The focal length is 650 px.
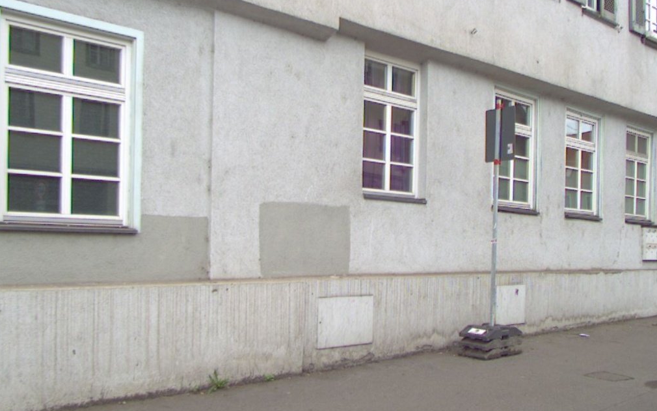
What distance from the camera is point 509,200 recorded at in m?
9.38

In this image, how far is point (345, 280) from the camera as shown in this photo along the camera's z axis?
6.96m

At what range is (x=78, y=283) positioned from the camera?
16.8 ft

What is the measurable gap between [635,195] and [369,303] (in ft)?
23.9

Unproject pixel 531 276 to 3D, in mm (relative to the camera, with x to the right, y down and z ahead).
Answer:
(2935, 992, 9380)

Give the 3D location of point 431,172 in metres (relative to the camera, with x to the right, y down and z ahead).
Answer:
(1.27, -0.39, 8.11)

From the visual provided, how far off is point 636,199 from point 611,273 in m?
1.84

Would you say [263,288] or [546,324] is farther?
[546,324]

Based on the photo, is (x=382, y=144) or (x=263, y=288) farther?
(x=382, y=144)

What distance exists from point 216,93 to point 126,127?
36.5 inches

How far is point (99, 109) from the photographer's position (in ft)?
17.9

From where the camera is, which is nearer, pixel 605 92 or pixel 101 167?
pixel 101 167

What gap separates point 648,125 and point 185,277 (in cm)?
987

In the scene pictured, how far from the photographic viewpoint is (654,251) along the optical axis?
12.1 m

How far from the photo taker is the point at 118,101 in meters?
5.60

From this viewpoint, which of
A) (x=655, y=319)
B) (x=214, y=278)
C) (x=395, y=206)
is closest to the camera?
(x=214, y=278)

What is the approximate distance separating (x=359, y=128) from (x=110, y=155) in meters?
2.89

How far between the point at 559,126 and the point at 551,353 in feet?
12.5

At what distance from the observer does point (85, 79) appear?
545 cm

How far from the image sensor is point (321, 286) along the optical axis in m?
6.72

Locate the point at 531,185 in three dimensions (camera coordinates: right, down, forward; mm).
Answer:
(3046, -274, 9824)

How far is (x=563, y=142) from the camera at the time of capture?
33.7ft

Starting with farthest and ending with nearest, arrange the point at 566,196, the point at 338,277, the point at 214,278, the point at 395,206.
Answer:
the point at 566,196 → the point at 395,206 → the point at 338,277 → the point at 214,278
